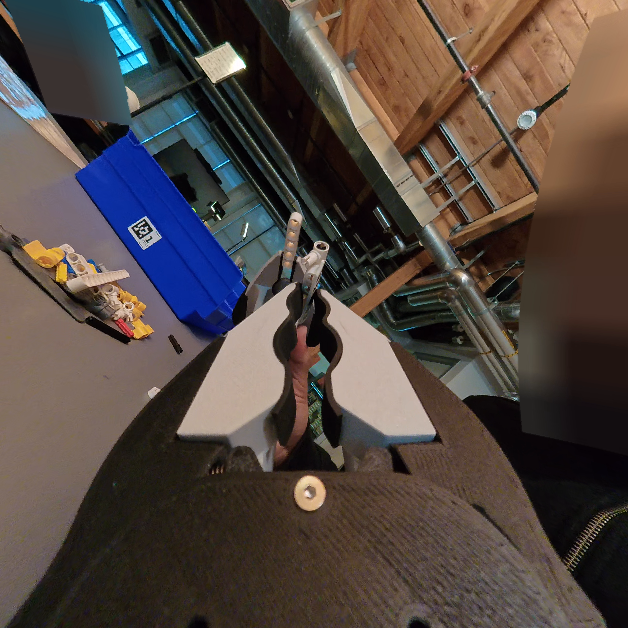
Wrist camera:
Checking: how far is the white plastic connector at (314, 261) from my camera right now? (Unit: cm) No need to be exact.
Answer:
14 centimeters
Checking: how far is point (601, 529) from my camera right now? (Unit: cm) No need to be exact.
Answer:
18 centimeters
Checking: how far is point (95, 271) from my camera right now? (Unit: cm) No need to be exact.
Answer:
20 centimeters
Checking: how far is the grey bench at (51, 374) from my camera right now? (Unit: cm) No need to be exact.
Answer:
11 centimeters
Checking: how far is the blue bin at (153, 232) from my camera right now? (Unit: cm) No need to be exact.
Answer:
36 centimeters
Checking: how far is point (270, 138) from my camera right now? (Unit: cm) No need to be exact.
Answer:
452 centimeters
